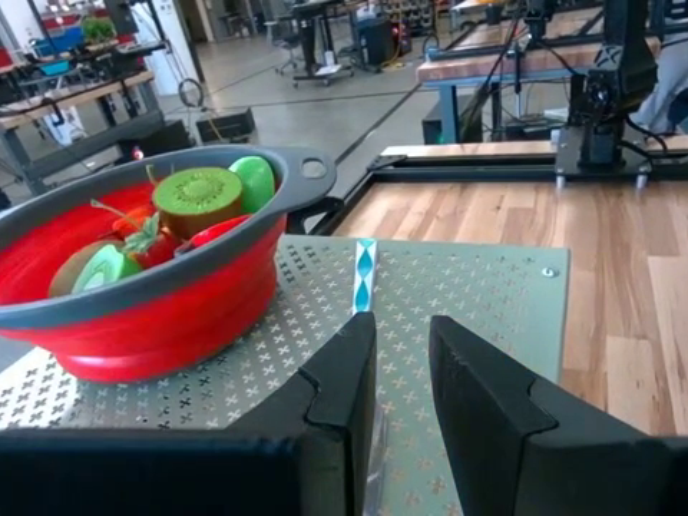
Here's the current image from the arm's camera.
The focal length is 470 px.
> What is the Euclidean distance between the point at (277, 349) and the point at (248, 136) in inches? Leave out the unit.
173.0
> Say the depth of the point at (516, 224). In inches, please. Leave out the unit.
24.9
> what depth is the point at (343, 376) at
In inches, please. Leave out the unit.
2.9
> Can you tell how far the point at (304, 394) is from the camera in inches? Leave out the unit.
2.6
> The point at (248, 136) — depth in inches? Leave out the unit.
173.4
